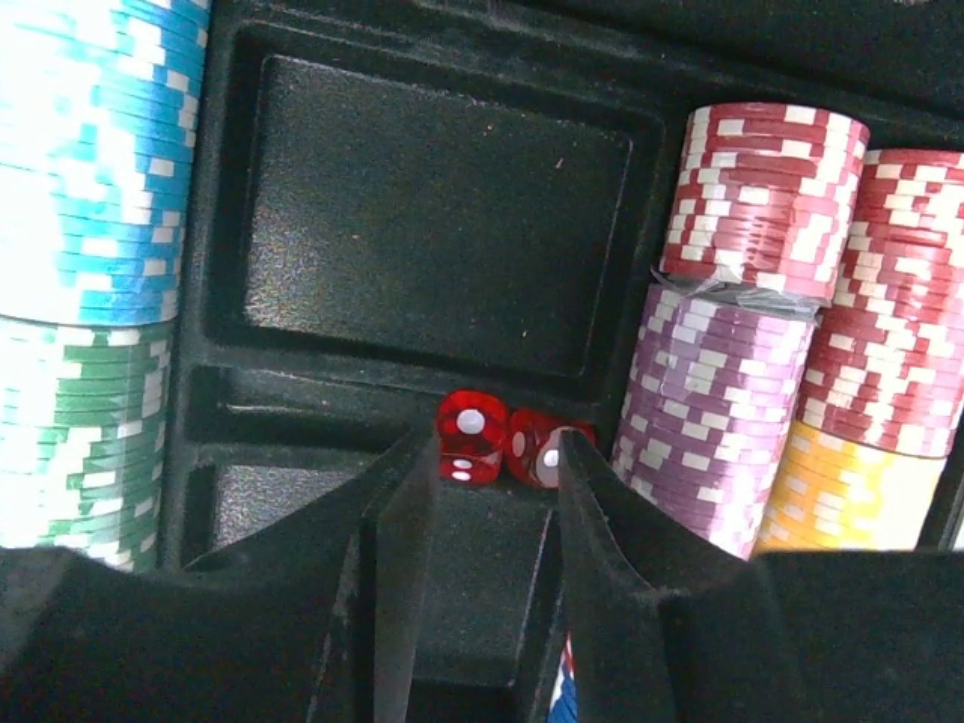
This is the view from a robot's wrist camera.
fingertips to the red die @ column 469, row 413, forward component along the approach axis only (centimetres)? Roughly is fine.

1

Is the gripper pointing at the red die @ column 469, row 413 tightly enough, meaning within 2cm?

yes

